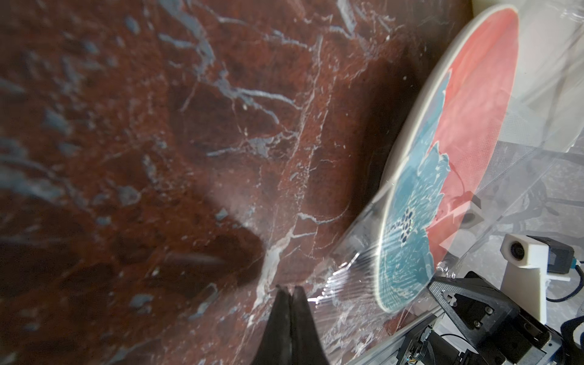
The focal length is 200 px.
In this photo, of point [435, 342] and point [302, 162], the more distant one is point [435, 342].
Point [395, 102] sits 128mm from the camera.
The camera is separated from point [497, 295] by 246mm.
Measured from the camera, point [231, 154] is 76mm away.
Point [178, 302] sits 81mm from the camera.
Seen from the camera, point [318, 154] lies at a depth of 103mm.
